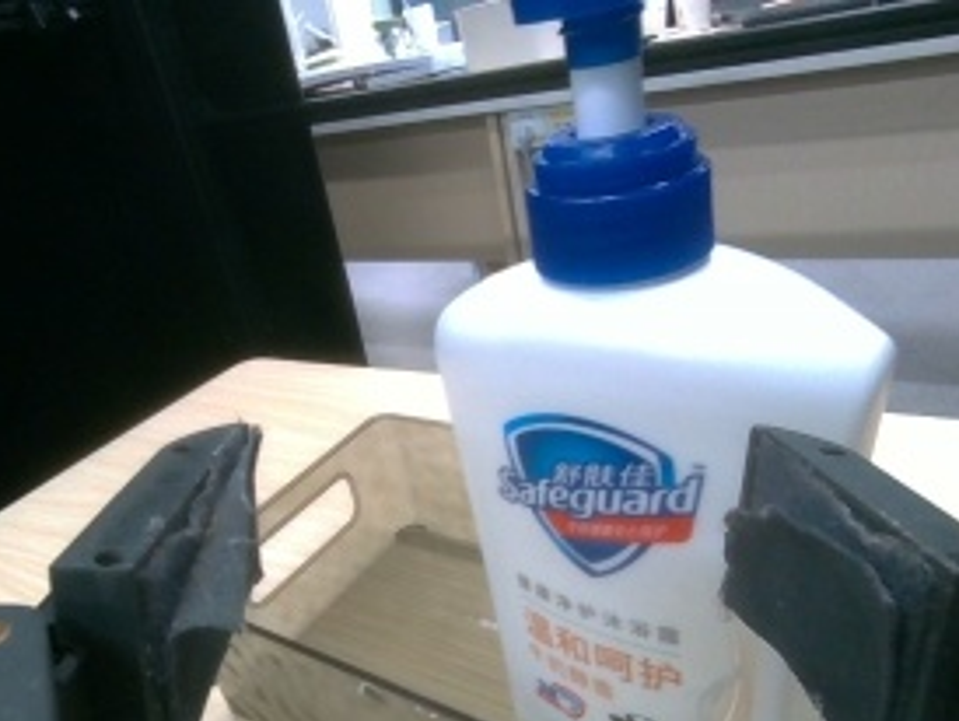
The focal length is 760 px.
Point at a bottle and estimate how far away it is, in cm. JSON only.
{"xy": [645, 341], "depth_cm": 14.1}
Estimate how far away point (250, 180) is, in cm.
152.2
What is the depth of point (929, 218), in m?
1.343
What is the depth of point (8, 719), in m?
0.055
